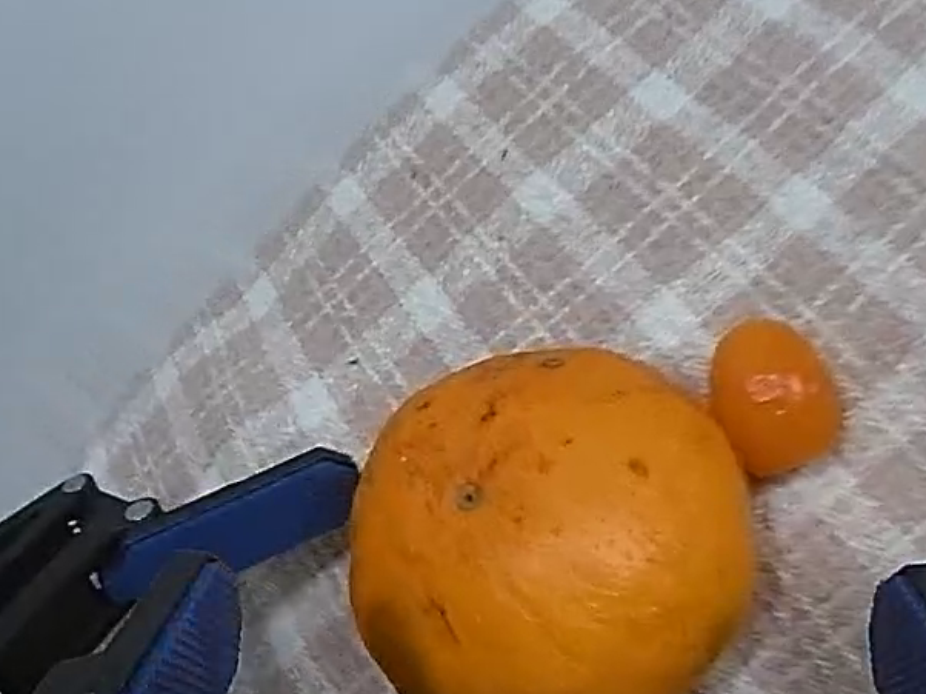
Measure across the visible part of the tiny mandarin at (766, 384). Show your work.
True span ≈ 2.9 cm
Opposite edges: (732, 326), (811, 460)
Span in the image = sqrt((811 - 732)^2 + (460 - 326)^2) = 156 px
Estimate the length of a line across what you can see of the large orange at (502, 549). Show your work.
True span ≈ 6.8 cm
Opposite edges: (351, 549), (752, 549)
Span in the image = 752 - 351 = 401 px
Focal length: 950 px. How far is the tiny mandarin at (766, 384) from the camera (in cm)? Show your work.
Depth = focal length * true span / span in the image = 950 * 2.9 / 156 = 17.7 cm
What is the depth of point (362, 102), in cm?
27.3
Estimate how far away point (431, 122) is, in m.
0.26
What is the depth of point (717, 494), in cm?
15.3
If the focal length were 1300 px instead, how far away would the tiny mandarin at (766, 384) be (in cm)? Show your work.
Depth = focal length * true span / span in the image = 1300 * 2.9 / 156 = 24.2 cm
